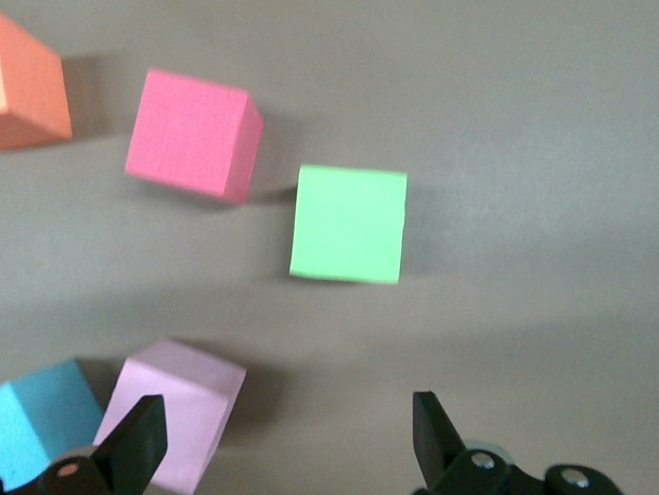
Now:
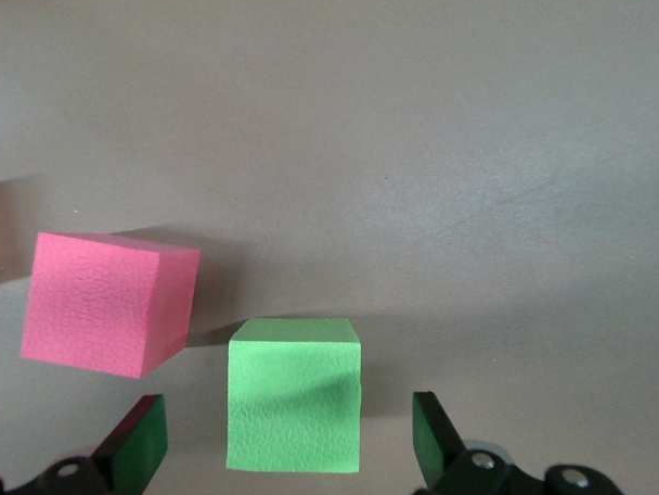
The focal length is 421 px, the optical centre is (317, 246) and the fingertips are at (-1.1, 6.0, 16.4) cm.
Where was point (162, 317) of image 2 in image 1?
[239, 155]
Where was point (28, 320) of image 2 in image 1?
[134, 140]
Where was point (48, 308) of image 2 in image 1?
[151, 129]
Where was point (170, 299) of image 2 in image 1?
[245, 144]
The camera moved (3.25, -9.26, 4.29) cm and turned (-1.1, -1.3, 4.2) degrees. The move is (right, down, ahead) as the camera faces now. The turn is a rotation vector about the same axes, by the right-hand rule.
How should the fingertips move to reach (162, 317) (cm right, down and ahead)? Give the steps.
Match in image 1: (239, 155)
Lens distortion: small
With the camera's turn undone = (239, 155) rotated by (1.1, 1.3, -4.2) degrees = (242, 153)
Parallax in y = 153 - 317 = -164 px
Pixels from centre = 153 - 246 = -93 px
Depth = (focal length * move down - pixels from centre * move ahead) / parallax = (421 * (-9.26) - (-93) * 4.29) / (-164) = (-3898.46 - (-398.97)) / (-164) = -3499.49 / (-164) = 21.3 cm
Right of the camera = (x - centre x) * depth / focal length = (162 - 317) * 21.3 / 421 = -7.8 cm
Down from the camera = (y - centre y) * depth / focal length = (317 - 246) * 21.3 / 421 = 3.6 cm
From the fingertips = (right, down, depth) - fingertips = (-7.8, 3.6, 21.3) - (-1.1, 6.0, 16.4) = (-6.7, -2.4, 4.9) cm
If I closed now, would that point be between the fingertips? no
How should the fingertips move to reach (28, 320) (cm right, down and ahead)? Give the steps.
Match in image 1: (134, 140)
Lens distortion: small
With the camera's turn undone = (134, 140) rotated by (1.1, 1.3, -4.2) degrees = (137, 146)
Parallax in y = 146 - 320 = -174 px
Pixels from centre = 146 - 246 = -100 px
Depth = (focal length * move down - pixels from centre * move ahead) / parallax = (421 * (-9.26) - (-100) * 4.29) / (-174) = (-3898.46 - (-429)) / (-174) = -3469.46 / (-174) = 19.9 cm
Right of the camera: about -13.9 cm
Down from the camera: about 3.5 cm
From the fingertips = (right, down, depth) - fingertips = (-13.9, 3.5, 19.9) - (-1.1, 6.0, 16.4) = (-12.8, -2.5, 3.5) cm
If I closed now, would that point be between the fingertips? no
